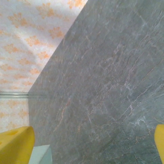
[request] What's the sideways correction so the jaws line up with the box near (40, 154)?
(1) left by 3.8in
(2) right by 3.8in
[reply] (1)
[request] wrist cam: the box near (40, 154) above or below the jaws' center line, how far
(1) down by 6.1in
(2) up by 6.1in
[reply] (1)
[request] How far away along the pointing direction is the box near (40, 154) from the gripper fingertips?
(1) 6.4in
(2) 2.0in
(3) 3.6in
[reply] (3)
